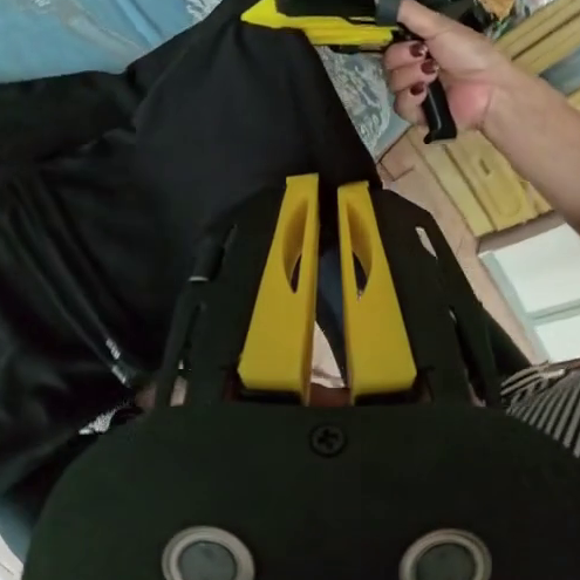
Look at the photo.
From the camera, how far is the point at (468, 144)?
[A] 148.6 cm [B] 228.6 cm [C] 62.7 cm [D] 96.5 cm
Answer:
[A] 148.6 cm
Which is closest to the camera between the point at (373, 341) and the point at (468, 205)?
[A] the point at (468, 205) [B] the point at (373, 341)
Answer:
[B] the point at (373, 341)
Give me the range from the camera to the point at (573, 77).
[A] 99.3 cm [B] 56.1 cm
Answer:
[A] 99.3 cm
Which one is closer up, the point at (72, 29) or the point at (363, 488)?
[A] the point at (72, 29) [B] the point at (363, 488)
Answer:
[B] the point at (363, 488)
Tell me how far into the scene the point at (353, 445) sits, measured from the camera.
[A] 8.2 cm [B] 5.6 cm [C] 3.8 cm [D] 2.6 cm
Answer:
[B] 5.6 cm
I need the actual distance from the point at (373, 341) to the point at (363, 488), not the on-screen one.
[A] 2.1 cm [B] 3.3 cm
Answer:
[B] 3.3 cm
